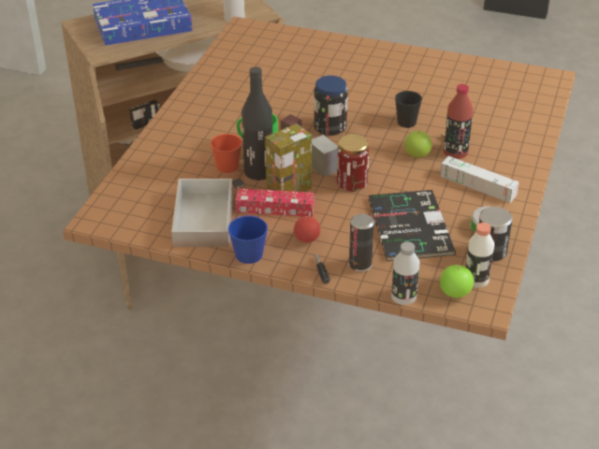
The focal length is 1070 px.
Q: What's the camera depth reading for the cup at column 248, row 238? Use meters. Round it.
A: 2.5 m.
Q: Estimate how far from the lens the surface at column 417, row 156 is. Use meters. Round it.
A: 2.8 m.
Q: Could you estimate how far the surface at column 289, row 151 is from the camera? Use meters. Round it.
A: 2.6 m.
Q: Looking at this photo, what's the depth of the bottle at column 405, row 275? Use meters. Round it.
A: 2.3 m.
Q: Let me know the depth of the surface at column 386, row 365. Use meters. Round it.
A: 3.4 m.
